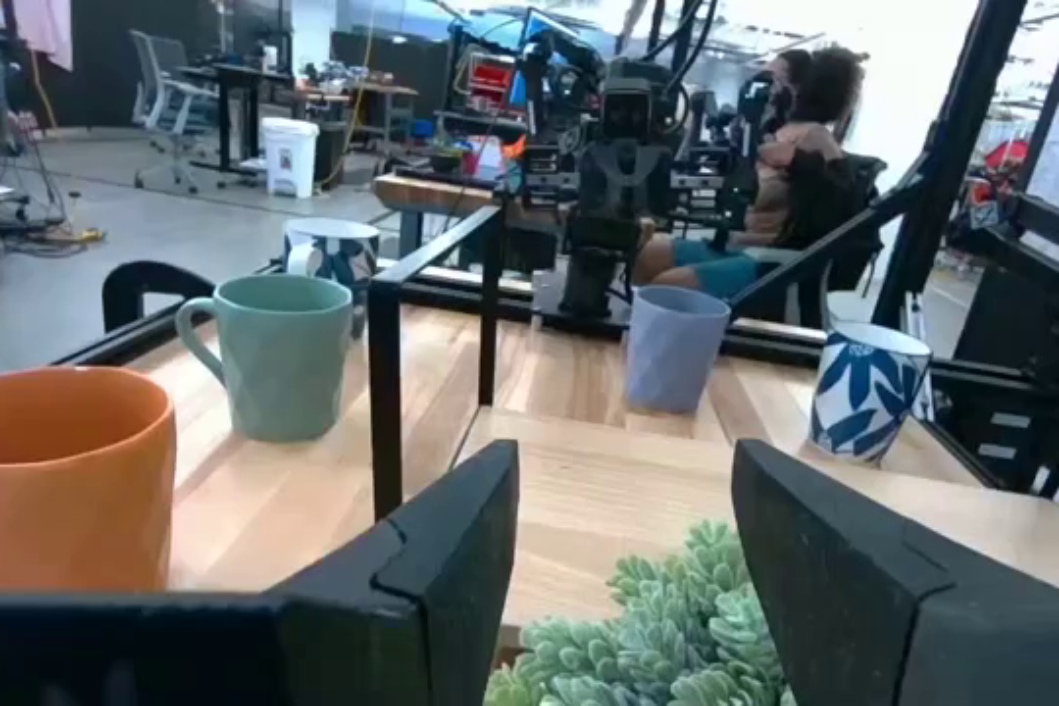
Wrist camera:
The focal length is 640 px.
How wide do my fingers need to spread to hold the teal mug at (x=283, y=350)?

4.2 inches

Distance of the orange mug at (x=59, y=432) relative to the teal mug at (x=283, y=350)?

5.3 inches

